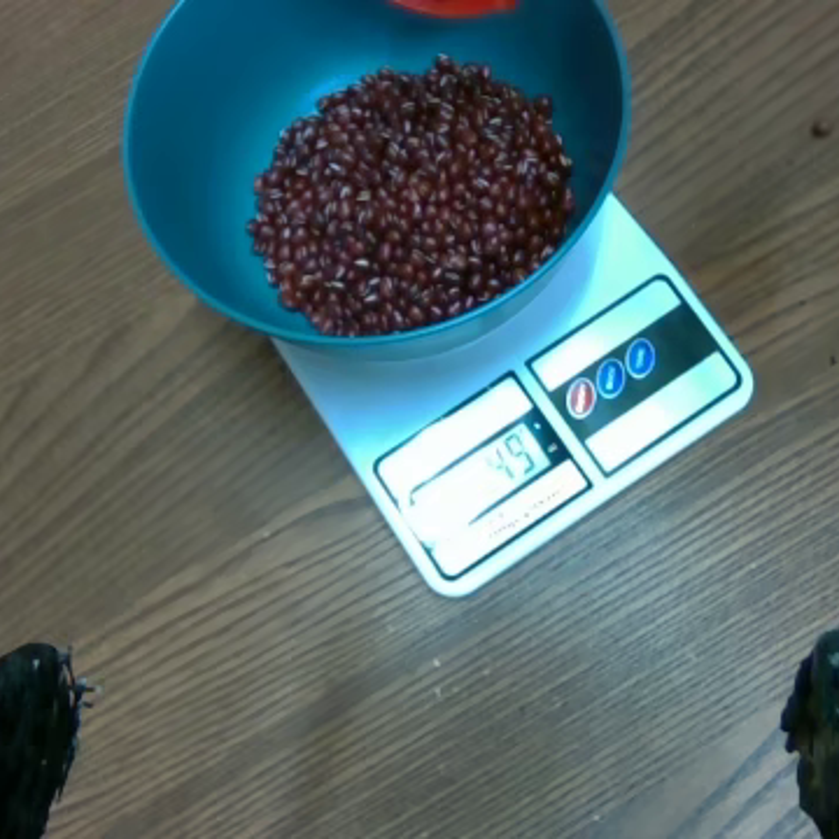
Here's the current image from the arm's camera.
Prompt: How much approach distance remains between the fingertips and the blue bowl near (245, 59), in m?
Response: 0.254 m

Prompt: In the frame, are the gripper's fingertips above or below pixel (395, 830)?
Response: above

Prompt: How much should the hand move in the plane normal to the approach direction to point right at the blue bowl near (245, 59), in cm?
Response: 7.7 cm left, 7.0 cm up

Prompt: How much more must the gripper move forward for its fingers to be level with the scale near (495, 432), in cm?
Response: 19.6 cm

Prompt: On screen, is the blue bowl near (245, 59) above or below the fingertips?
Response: above

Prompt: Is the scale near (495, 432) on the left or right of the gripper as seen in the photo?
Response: right

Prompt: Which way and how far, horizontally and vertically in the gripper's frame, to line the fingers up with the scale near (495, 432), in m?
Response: 0.021 m right, 0.063 m down

